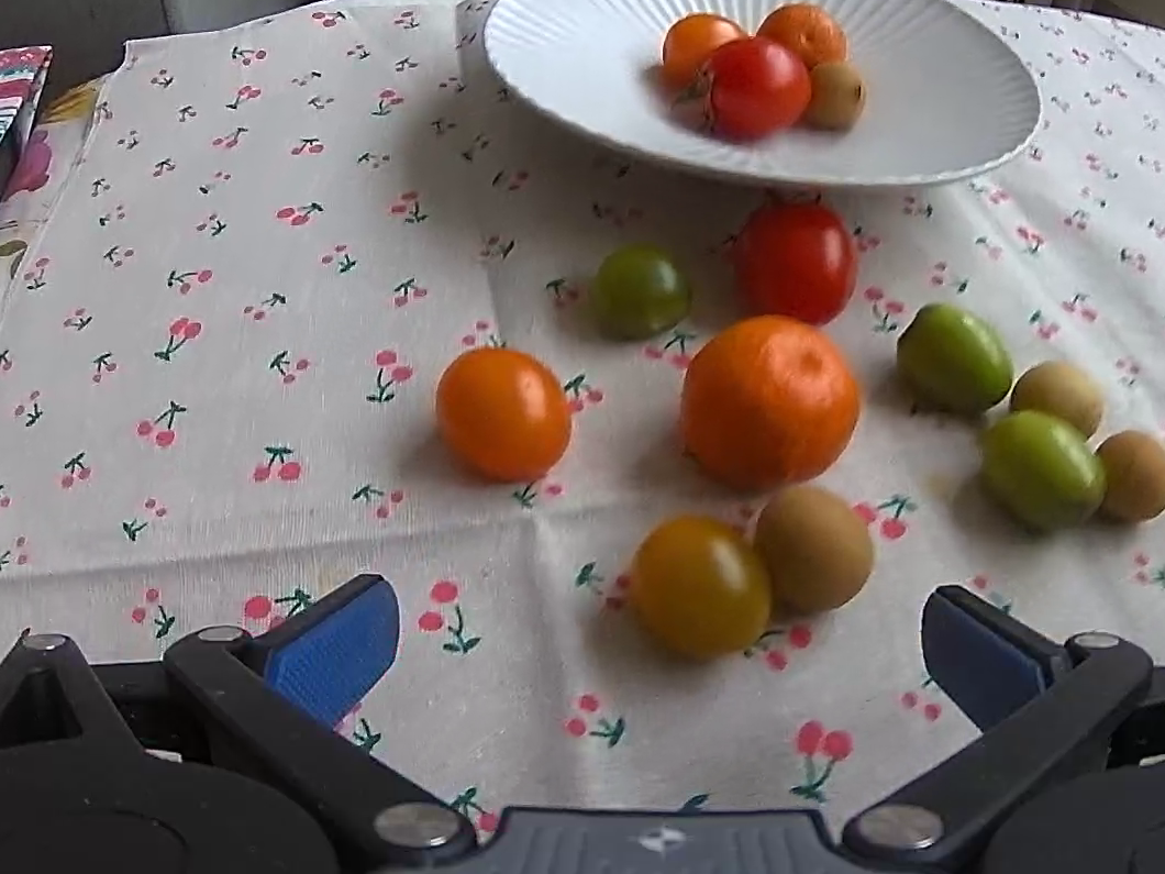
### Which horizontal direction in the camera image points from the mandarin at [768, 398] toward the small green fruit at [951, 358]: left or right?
right

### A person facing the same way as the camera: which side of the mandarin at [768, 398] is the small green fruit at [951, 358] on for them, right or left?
right

